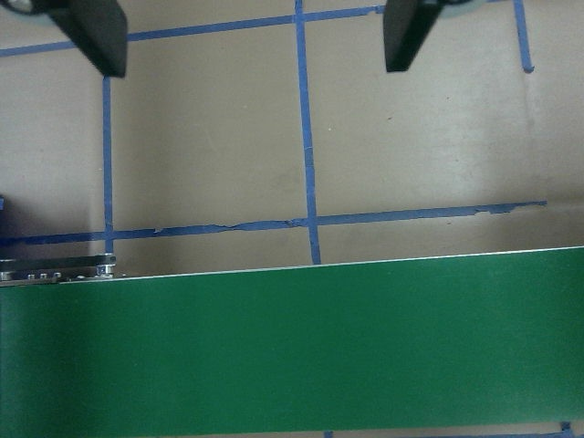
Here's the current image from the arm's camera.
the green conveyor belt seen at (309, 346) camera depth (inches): 15.5
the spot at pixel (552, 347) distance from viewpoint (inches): 14.8
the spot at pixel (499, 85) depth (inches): 18.4
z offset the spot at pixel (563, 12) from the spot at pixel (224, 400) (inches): 2.7
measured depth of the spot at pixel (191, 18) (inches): 20.0
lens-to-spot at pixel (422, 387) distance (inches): 15.0
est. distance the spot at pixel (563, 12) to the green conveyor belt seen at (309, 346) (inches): 17.9
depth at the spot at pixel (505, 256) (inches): 15.0
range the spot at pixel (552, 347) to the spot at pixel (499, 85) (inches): 10.9
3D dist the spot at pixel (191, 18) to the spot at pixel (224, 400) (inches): 16.8
